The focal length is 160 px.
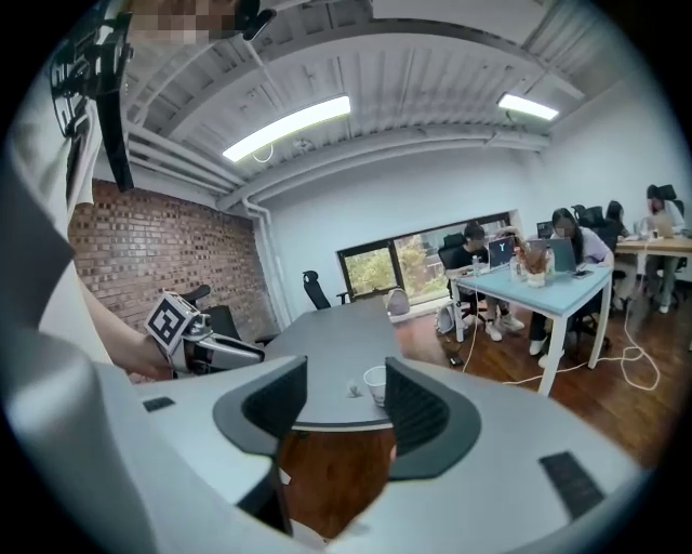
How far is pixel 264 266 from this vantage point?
2.644m

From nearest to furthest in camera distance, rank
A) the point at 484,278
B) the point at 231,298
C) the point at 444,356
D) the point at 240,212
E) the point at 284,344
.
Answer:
the point at 284,344 < the point at 484,278 < the point at 444,356 < the point at 231,298 < the point at 240,212

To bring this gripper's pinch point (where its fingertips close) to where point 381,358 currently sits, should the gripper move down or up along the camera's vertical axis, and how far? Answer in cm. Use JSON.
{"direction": "down", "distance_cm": 26.7}

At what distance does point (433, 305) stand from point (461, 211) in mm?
1601

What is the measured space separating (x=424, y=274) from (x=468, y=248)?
1.096 m

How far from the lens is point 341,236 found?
2.479 m

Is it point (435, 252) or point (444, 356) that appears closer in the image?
point (444, 356)

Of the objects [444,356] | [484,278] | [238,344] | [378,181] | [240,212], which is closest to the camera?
[238,344]

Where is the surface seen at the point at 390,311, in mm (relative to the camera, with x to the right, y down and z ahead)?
(676, 560, 2492)

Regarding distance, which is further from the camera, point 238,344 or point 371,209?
point 371,209

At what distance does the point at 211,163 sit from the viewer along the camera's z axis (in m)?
1.242

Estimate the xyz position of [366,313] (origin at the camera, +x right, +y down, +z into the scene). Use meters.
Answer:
(0.129, 0.268, 1.137)

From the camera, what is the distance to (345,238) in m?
2.479

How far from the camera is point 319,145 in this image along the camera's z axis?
2.010m

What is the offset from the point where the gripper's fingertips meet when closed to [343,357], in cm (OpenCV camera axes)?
(-1.2, 29.9, 55.2)

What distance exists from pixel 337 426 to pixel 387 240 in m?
2.478

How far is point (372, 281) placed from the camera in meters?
2.665

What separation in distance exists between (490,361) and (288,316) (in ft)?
8.694

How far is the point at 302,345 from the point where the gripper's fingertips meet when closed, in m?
0.871

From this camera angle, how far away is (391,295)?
2.447 meters

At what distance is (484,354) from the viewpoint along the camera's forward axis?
114.1 cm

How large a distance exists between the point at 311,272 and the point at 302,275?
0.618 meters

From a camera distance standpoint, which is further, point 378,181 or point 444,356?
point 378,181

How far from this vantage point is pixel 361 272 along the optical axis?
2.657 m

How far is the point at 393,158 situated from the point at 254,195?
2180mm

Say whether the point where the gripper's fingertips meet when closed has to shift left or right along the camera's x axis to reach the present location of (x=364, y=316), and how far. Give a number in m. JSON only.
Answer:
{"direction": "right", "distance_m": 0.122}

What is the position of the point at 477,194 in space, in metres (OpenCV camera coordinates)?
(2.182, -1.371, 2.163)
